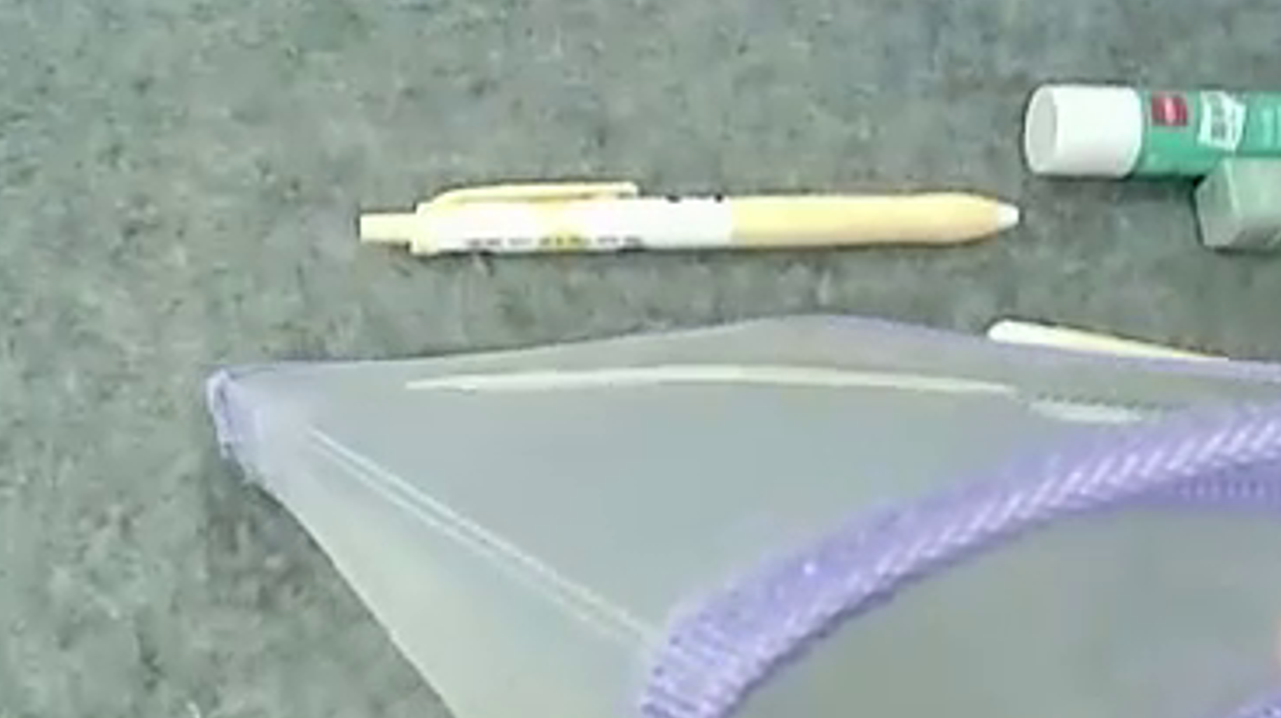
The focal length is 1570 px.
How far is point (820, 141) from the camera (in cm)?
36.2
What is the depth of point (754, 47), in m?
0.368
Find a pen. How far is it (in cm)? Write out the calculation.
Position in the image: (575, 211)
Edge pixels: (361, 221), (1012, 210)
Span in pixels = √((1012 - 361)² + (221 - 210)²) = 651 px
Real span ≈ 14.4 cm
Distance from the camera = focal length × real span / span in pixels = 1570 × 14.4 / 651 = 34.7 cm
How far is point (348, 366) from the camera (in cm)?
31.8
